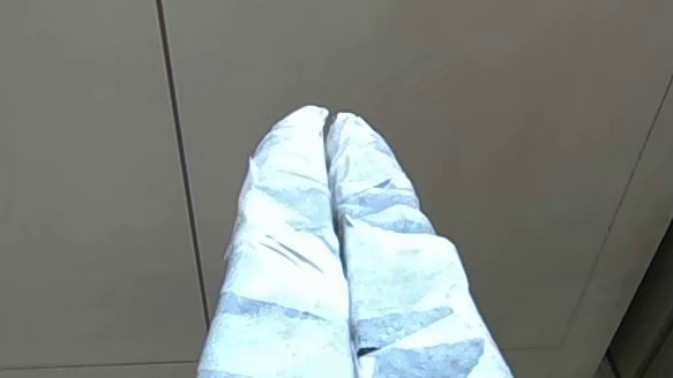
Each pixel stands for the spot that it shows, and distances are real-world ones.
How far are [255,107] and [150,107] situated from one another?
101 mm

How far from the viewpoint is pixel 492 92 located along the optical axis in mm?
753

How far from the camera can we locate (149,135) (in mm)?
747

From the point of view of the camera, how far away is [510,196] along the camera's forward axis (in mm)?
864

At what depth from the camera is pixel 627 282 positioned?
3.306 ft

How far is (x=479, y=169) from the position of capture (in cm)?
83.1

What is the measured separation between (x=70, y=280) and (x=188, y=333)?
7.12 inches

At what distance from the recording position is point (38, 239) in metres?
0.838

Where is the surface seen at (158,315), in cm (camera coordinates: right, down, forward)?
(-23.0, 16.1, 96.8)

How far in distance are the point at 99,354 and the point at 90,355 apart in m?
0.013

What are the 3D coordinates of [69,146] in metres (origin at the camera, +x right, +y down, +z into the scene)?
(-0.269, -0.044, 0.745)

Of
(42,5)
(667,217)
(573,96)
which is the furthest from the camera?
(667,217)

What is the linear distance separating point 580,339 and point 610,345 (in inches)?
3.79

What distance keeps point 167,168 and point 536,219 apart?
0.421 m

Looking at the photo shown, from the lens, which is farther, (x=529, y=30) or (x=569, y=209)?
(x=569, y=209)

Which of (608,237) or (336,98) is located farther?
(608,237)

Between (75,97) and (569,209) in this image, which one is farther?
(569,209)

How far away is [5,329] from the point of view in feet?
3.147

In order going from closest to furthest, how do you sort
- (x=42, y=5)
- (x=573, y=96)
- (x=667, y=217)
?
(x=42, y=5), (x=573, y=96), (x=667, y=217)

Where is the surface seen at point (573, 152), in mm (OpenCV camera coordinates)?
(243, -39, 825)

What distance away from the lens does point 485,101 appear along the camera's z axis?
2.502 feet

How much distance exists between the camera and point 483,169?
2.727ft

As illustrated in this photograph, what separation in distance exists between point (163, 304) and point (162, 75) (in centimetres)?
36.3
